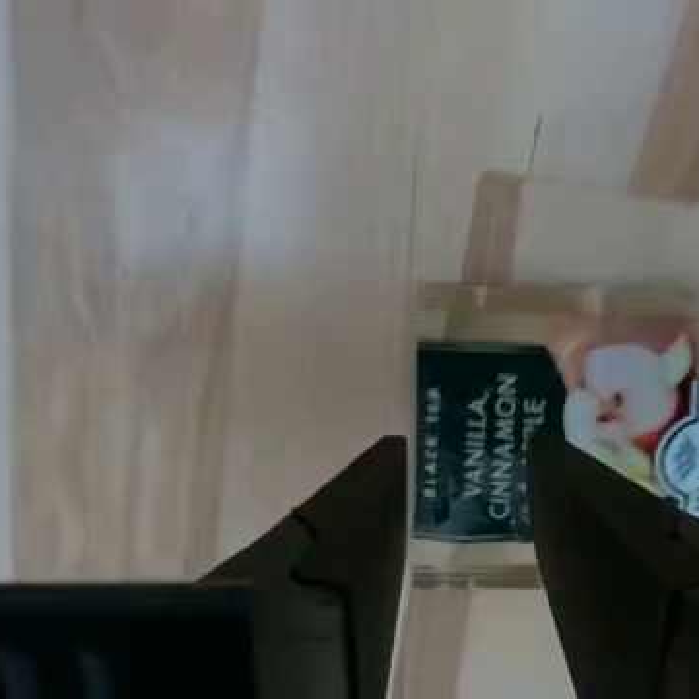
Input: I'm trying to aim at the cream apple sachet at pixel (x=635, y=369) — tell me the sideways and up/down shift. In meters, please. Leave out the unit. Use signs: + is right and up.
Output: +0.034, +0.010
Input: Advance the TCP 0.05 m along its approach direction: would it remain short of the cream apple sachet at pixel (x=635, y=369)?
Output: no
